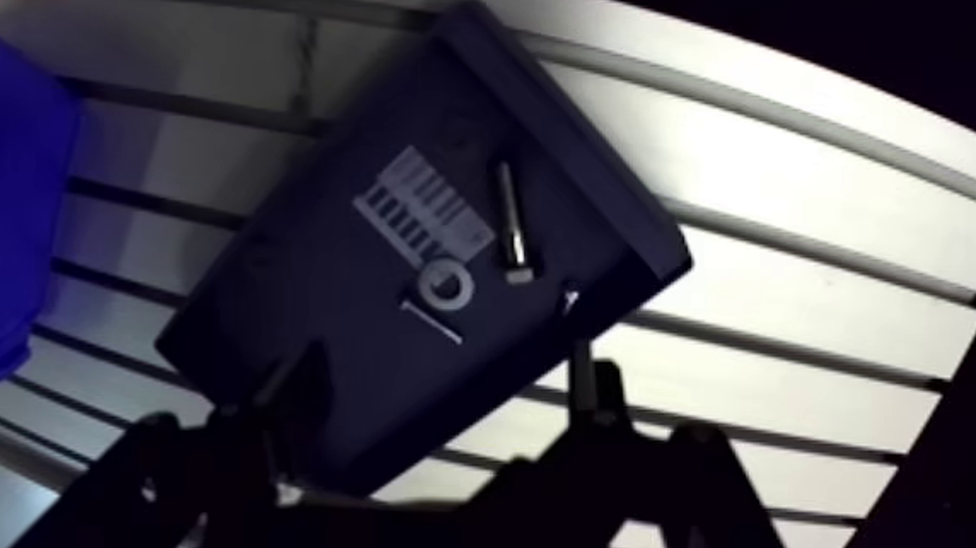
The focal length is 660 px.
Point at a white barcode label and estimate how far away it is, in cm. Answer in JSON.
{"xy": [415, 207], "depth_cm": 25.4}
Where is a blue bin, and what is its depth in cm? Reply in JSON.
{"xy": [36, 106], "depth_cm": 20.7}
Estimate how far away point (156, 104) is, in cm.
24.5
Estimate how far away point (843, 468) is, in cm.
32.1
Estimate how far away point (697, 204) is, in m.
0.26
